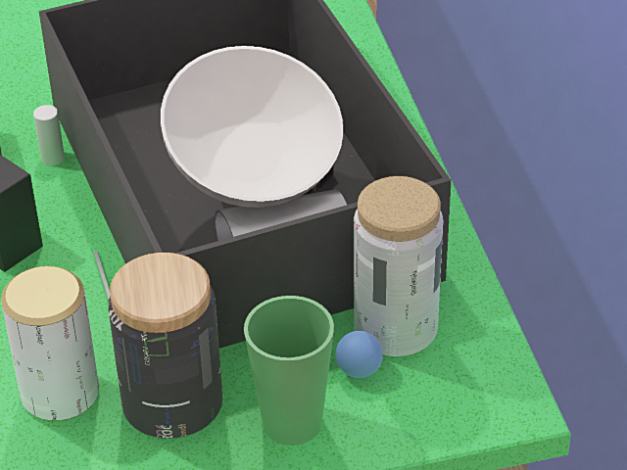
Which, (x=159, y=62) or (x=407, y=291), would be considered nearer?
(x=407, y=291)

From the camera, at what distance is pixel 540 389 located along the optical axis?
1.40m

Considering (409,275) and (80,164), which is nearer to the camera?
(409,275)

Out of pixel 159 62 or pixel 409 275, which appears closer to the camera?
pixel 409 275

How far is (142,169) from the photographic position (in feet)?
5.28

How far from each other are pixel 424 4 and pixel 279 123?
1.11 metres

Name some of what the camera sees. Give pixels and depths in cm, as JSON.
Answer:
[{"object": "can", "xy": [51, 343], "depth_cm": 131.3}, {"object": "jar", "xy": [398, 263], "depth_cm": 134.5}]

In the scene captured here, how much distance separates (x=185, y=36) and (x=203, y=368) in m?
0.48

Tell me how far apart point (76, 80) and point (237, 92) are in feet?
0.48

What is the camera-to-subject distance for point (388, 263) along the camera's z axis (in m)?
1.35

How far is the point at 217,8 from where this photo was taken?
1678 millimetres

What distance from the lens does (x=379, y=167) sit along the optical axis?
156.9 cm

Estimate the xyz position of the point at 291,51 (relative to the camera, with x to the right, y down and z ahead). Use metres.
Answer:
(-0.023, -0.193, 1.742)

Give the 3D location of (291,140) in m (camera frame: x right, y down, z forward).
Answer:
(-0.020, -0.087, 1.527)

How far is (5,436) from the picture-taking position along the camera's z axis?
1.37 metres

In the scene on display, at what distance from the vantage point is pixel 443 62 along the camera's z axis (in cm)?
254.9

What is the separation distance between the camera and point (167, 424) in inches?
52.96

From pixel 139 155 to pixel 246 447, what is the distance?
386mm
